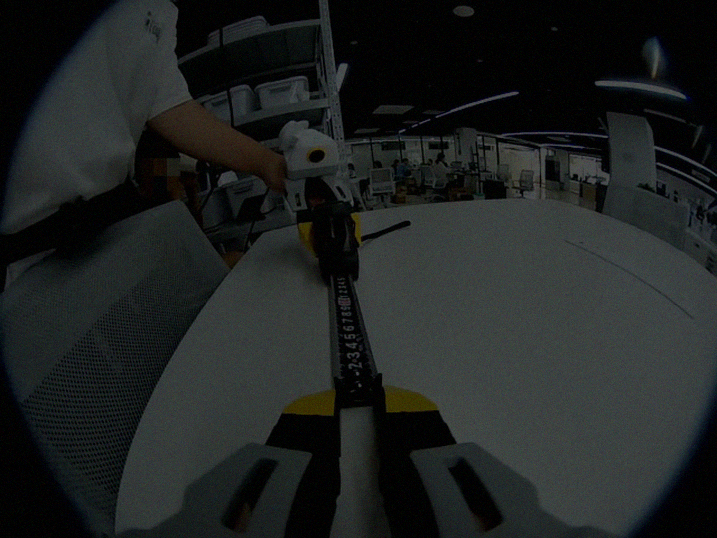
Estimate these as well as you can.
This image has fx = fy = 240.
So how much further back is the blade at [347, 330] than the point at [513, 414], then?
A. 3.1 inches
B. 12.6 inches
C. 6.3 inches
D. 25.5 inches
A. 3.1 inches
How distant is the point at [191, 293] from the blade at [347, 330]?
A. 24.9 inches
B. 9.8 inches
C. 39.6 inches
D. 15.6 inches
B. 9.8 inches
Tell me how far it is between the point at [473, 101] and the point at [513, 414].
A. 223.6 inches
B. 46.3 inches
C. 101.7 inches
A. 223.6 inches
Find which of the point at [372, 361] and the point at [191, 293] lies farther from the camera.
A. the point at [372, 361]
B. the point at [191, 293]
B. the point at [191, 293]
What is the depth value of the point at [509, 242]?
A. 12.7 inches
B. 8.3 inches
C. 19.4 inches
A. 12.7 inches
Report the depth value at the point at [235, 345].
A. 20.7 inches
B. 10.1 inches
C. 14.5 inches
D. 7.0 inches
D. 7.0 inches
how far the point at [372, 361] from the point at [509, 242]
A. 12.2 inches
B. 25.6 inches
A. 12.2 inches
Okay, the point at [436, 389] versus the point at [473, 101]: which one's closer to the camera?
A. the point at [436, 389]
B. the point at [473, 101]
A. the point at [436, 389]
